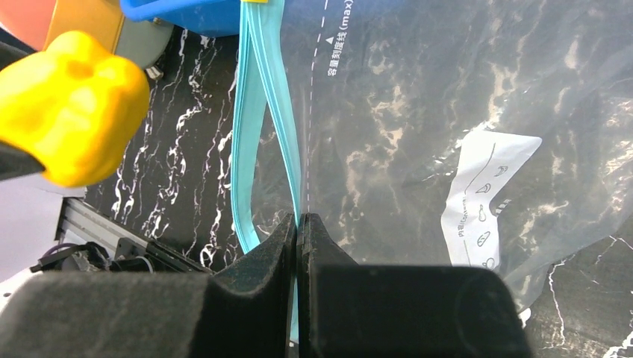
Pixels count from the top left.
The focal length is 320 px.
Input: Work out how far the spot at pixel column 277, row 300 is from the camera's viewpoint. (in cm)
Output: 8cm
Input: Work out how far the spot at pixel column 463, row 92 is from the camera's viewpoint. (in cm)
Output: 33cm
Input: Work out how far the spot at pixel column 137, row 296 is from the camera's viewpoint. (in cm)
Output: 3cm
